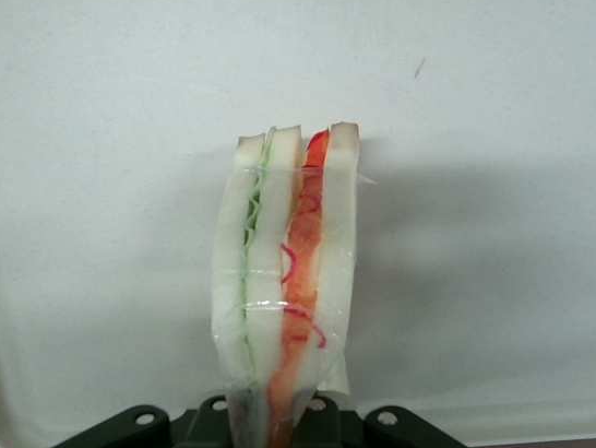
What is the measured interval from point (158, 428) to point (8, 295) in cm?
16.9

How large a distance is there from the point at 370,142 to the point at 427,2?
0.07 m

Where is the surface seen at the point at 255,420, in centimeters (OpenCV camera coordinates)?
(-1.1, 5.1, 10.9)

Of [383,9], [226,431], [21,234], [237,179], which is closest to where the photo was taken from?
[226,431]

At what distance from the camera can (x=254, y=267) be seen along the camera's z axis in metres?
0.12

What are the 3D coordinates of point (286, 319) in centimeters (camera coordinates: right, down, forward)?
(-0.3, 2.7, 11.7)

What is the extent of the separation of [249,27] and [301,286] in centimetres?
13.4

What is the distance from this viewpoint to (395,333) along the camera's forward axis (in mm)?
230

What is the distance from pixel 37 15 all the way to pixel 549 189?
0.26 metres

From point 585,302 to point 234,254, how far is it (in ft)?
0.67

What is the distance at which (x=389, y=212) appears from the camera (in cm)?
21.5

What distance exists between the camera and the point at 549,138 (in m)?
0.21

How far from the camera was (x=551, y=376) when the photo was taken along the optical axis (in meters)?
0.24

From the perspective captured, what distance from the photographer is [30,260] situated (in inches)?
8.77

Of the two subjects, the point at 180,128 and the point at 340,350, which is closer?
the point at 340,350

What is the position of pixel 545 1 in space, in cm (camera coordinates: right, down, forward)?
(11.4, -10.2, 19.3)

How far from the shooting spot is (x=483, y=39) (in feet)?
0.65

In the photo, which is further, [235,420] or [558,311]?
[558,311]

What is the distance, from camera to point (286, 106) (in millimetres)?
204

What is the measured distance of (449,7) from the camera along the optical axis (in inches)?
7.63

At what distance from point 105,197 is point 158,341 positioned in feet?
0.27

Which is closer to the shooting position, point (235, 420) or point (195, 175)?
point (235, 420)

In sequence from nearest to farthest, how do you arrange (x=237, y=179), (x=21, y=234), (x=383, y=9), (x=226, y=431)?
(x=226, y=431) < (x=237, y=179) < (x=383, y=9) < (x=21, y=234)
